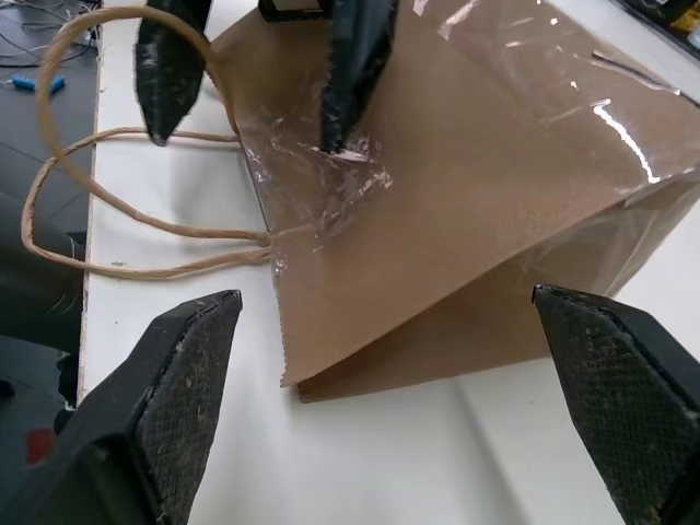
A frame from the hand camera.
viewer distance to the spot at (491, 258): 11.3 centimetres
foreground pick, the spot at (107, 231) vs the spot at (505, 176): The spot at (505, 176)
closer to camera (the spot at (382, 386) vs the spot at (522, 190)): The spot at (522, 190)
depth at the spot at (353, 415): 15.1 centimetres
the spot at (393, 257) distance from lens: 13.0 centimetres
